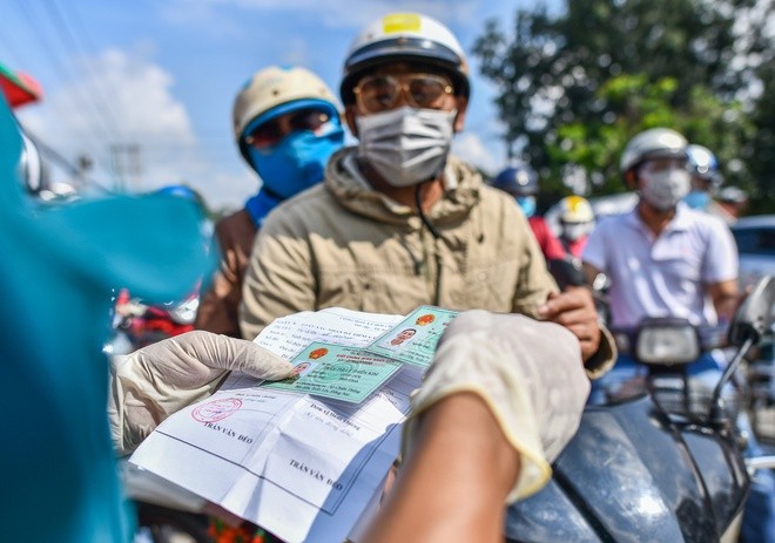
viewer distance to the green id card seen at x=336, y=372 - 70.6 cm
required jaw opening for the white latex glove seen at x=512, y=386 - 9.0 cm
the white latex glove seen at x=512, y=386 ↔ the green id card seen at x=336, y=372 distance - 15.5 cm
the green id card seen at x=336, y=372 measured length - 9.0 cm
